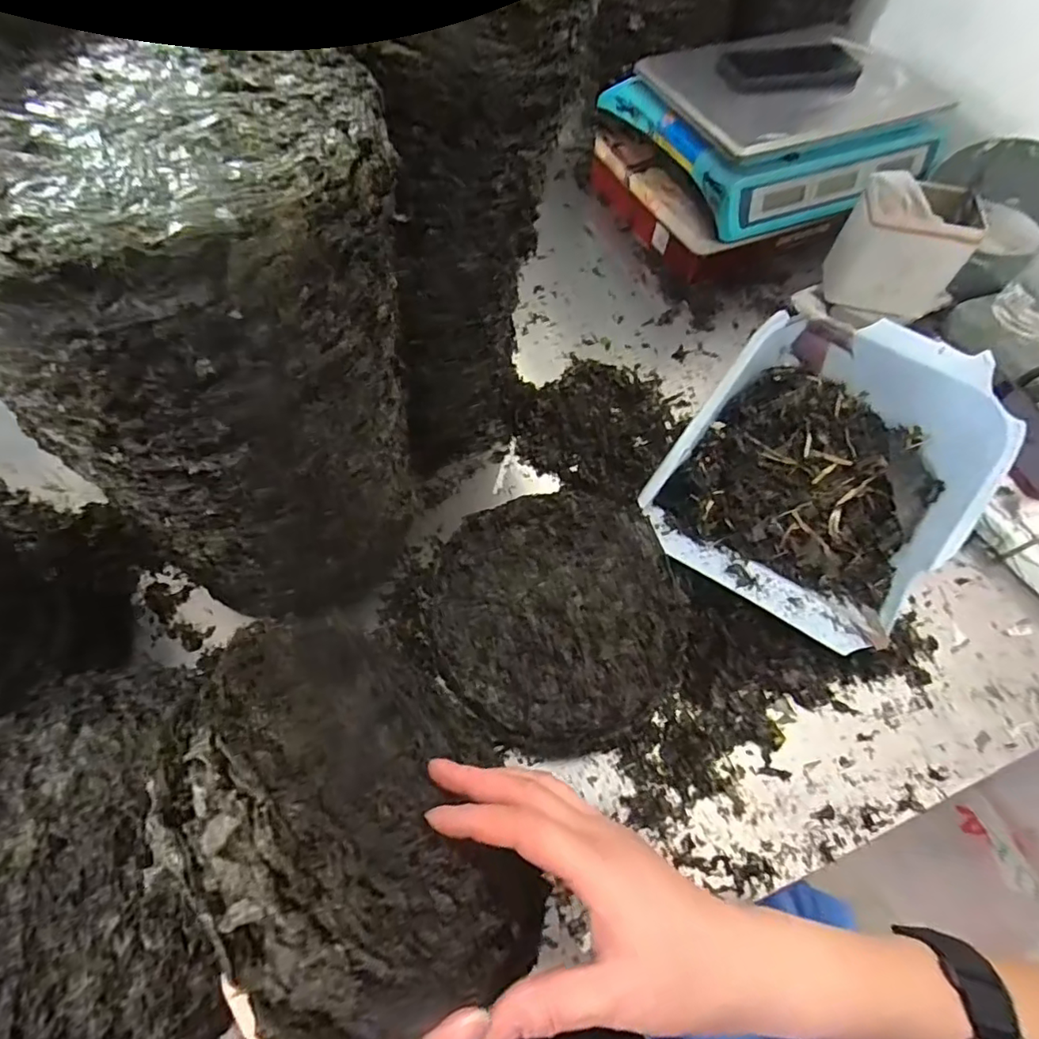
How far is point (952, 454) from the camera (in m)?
0.451
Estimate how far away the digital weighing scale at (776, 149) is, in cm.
72.9
